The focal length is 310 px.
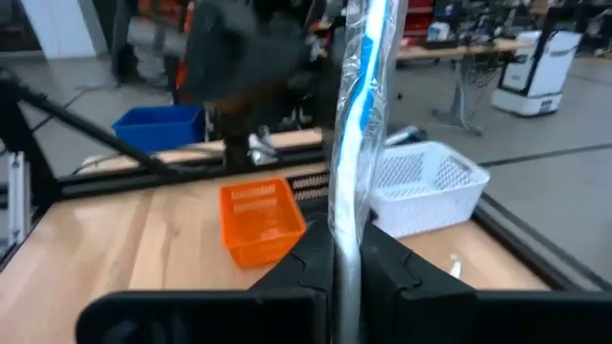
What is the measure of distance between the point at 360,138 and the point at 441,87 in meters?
4.55

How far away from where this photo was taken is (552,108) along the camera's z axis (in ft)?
10.64

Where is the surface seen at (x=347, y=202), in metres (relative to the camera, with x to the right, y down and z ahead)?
(0.012, 0.008, 0.092)

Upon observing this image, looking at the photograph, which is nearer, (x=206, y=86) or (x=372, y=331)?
(x=372, y=331)

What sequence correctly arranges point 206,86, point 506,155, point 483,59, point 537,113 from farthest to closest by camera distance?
point 537,113 → point 483,59 → point 506,155 → point 206,86

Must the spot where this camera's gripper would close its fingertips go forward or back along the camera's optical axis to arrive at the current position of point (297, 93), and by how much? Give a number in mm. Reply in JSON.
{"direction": "forward", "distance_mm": 105}

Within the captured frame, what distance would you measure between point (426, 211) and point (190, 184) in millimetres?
449

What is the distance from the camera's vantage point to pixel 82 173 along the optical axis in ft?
2.13

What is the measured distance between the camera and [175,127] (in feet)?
6.76

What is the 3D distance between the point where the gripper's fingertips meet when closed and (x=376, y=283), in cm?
4.0

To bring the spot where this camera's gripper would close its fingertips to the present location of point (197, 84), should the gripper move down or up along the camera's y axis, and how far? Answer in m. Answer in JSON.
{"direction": "up", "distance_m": 0.067}

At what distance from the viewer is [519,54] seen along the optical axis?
3039mm

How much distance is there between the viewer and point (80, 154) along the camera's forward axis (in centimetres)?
258.2

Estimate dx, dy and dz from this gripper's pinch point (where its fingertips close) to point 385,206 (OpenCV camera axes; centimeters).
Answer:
(9.9, 2.8, 32.4)

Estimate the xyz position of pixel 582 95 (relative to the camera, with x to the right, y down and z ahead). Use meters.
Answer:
(3.357, -0.958, 3.727)

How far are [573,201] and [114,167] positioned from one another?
97.94 inches

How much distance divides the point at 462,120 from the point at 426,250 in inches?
114.01

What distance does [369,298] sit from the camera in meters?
0.08

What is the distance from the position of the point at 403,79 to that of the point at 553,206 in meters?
3.04

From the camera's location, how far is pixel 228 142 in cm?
63.3

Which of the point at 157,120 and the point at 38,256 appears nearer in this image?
the point at 38,256

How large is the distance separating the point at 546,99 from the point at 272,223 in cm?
372.4

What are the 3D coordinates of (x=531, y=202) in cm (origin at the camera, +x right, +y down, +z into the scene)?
(142.8, 18.2, 195.2)

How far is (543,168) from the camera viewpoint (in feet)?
7.56

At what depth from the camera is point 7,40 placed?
14.884 ft

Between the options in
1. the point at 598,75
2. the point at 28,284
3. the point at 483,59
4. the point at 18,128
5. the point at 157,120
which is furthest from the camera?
the point at 598,75
